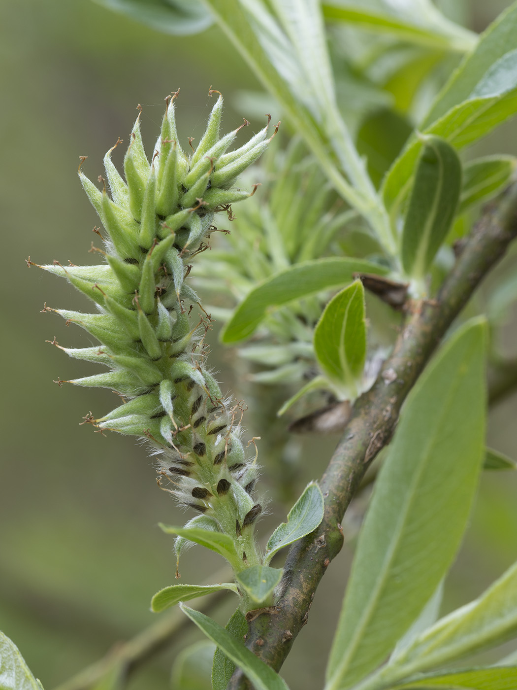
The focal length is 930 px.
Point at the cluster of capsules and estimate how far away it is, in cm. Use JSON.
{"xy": [165, 319], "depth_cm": 6.4}
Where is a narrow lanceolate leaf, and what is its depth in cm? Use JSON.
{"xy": [292, 290], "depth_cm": 8.3}
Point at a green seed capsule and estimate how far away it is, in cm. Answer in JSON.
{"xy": [136, 170], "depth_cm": 6.4}
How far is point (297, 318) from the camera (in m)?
0.10
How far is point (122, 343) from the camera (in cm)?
6.4
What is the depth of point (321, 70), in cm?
10.1
